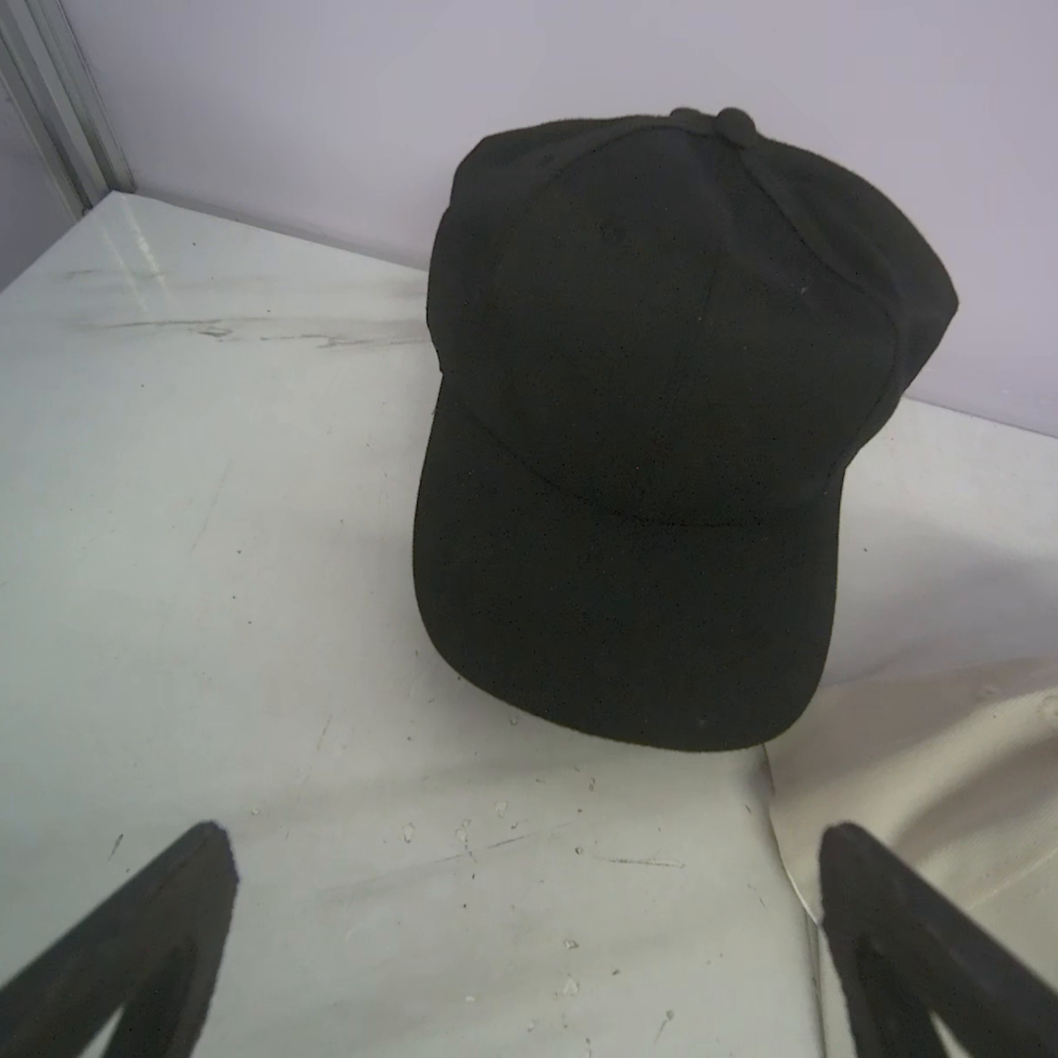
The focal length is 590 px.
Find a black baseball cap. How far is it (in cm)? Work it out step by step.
Position in the image: (689, 302)
Edges: (532, 713), (750, 119)
Span in the image = √((750 − 532)² + (713 − 119)²) = 633 px
True span ≈ 22.0 cm
Distance from the camera = focal length × true span ÷ span in the image = 590 × 22.0 ÷ 633 = 20.5 cm
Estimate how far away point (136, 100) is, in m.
0.364
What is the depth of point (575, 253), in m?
0.198
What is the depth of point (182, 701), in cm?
22.8
